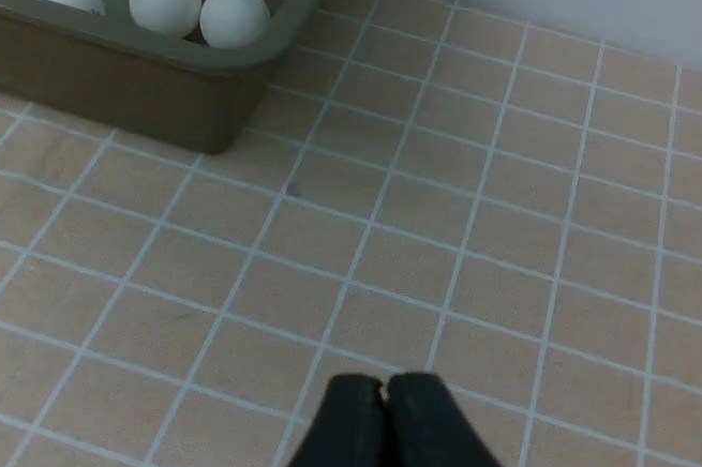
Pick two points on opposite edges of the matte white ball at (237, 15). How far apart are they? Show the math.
Real span ≈ 3.9 cm
Edges: (200, 24), (267, 8)
Span in the image = √((267 − 200)² + (24 − 8)²) = 69 px
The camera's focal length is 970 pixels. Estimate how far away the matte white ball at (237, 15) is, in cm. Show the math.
Depth = focal length × real span / span in the image = 970 × 3.9 / 69 = 54.8 cm
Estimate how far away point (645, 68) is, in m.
0.602
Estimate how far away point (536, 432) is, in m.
0.417
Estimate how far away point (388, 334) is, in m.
0.442
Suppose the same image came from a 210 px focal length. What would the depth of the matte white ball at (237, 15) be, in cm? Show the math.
Depth = focal length × real span / span in the image = 210 × 3.9 / 69 = 11.9 cm
